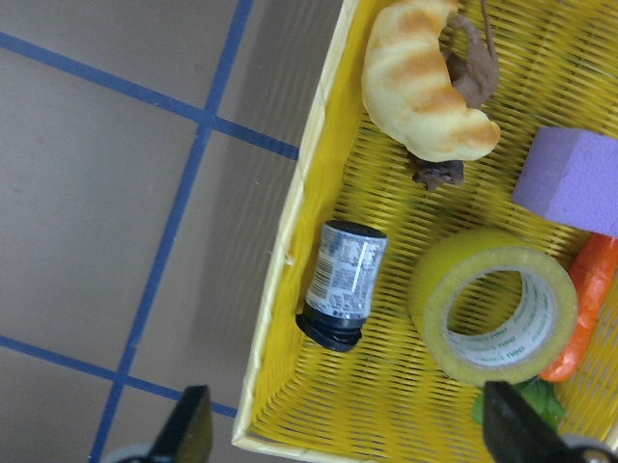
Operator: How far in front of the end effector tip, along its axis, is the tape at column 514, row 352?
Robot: 0.176 m.
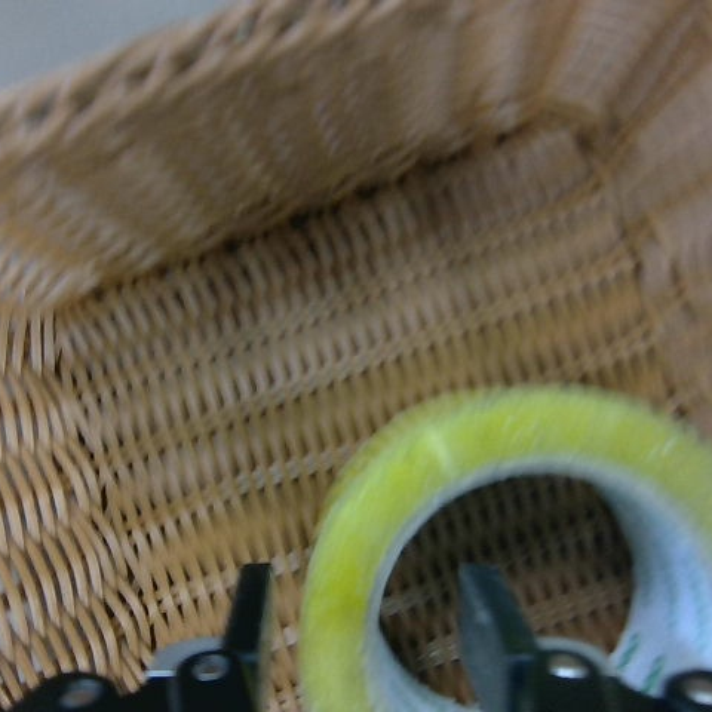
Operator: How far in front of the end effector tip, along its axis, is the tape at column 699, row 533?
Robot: 0.016 m.
